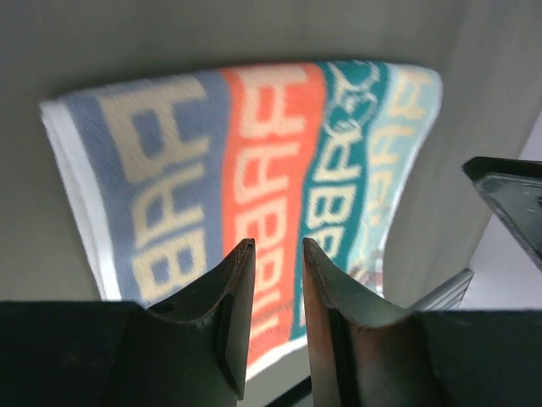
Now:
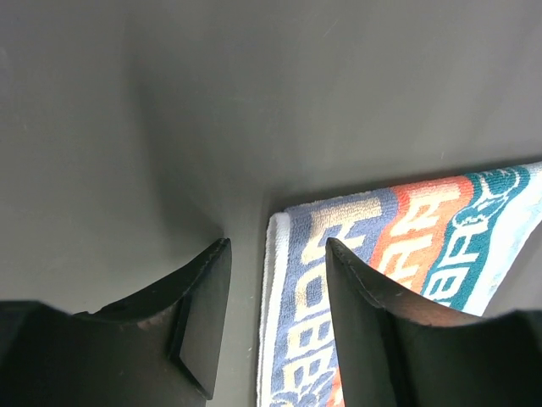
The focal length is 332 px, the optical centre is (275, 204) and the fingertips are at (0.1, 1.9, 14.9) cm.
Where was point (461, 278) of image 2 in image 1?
[350, 199]
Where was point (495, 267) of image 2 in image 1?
[383, 184]
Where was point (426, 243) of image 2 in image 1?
[292, 150]
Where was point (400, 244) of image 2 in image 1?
[258, 149]
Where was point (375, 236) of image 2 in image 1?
[221, 138]
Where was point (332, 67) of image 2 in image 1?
out of view
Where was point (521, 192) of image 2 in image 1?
[387, 90]
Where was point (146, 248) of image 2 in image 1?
out of view
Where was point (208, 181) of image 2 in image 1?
out of view
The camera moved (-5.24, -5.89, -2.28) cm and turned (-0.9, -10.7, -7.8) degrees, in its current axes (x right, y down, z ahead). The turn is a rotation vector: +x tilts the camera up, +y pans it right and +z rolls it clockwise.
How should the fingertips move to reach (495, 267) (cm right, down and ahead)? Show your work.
In image 1: (383, 184)
Lens distortion: small
With the camera's turn undone = (383, 184) rotated by (0.9, 10.7, 7.8) degrees = (459, 197)
Shift in y = 197 - 267 = -70 px
Pixels from centre = 197 - 204 = -7 px
Depth = (focal length * move down - pixels from centre * move ahead) / shift = (332 * (-5.89) - (-7) * (-2.28)) / (-70) = (-1955.48 - 15.96) / (-70) = -1971.44 / (-70) = 28.2 cm
Right of the camera: about 19.0 cm
Down from the camera: about 5.5 cm
Offset = (right, down, depth) - fingertips = (19.0, 5.5, 28.2) - (0.1, 1.9, 14.9) = (18.9, 3.6, 13.3) cm
Is that point where the fingertips would close? no
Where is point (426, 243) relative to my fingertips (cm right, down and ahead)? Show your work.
In image 1: (292, 150)
Lens distortion: small
With the camera's turn undone = (292, 150) rotated by (0.9, 10.7, 7.8) degrees = (363, 150)
Shift in y = 150 - 243 = -93 px
Pixels from centre = 150 - 204 = -54 px
Depth = (focal length * move down - pixels from centre * move ahead) / shift = (332 * (-5.89) - (-54) * (-2.28)) / (-93) = (-1955.48 - 123.12) / (-93) = -2078.6 / (-93) = 22.4 cm
Right of the camera = (x - centre x) * depth / focal length = (426 - 275) * 22.4 / 332 = 10.2 cm
Down from the camera = (y - centre y) * depth / focal length = (243 - 204) * 22.4 / 332 = 2.6 cm
Offset = (right, down, depth) - fingertips = (10.2, 2.6, 22.4) - (0.1, 1.9, 14.9) = (10.1, 0.7, 7.5) cm
Is that point where the fingertips would close? no
